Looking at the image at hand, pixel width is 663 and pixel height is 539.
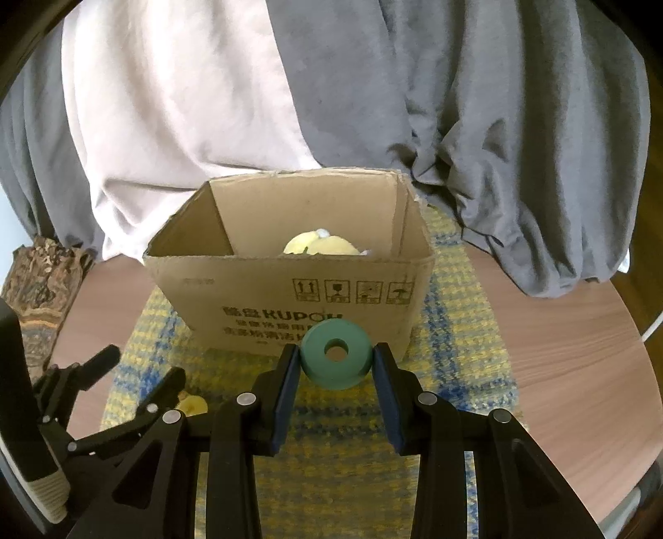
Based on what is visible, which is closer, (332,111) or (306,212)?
(306,212)

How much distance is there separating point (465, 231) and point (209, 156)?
49.3 centimetres

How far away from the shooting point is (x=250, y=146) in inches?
15.22

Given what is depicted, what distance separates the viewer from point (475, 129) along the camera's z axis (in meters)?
0.259

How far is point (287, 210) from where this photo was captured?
296 millimetres

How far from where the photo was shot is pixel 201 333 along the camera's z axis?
0.797 feet

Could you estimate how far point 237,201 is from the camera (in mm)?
288

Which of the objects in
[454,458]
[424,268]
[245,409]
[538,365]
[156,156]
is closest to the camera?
[454,458]

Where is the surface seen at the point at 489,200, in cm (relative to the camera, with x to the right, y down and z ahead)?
(26.7, -14.3, 36.4)

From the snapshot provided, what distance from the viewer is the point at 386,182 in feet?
0.859

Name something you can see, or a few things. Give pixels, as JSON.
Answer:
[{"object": "green ring-shaped toy", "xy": [336, 357]}]

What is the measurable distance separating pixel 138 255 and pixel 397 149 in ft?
1.612

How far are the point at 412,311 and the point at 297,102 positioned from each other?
390 millimetres

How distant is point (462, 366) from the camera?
0.251 meters

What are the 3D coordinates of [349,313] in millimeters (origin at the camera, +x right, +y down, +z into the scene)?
(11, 23, 195)

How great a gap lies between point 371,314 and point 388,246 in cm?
15.2

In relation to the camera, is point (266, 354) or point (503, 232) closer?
point (266, 354)

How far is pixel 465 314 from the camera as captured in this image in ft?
0.985
